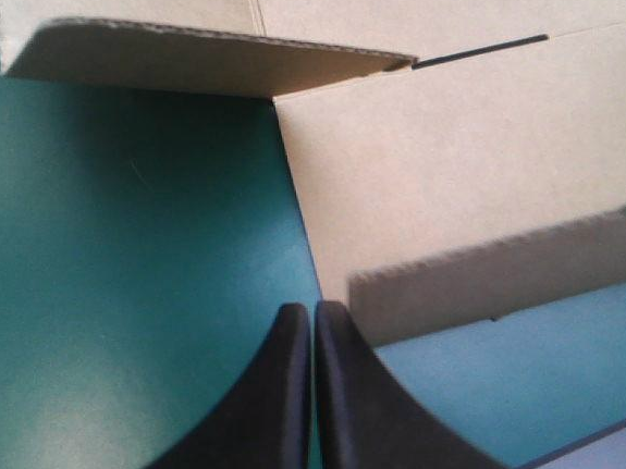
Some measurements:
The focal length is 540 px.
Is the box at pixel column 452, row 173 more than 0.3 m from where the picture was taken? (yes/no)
no
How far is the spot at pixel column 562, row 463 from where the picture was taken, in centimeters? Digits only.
19.4
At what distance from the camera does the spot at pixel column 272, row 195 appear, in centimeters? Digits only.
21.4
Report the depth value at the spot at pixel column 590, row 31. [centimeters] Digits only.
22.6
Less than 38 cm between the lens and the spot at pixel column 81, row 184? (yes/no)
yes
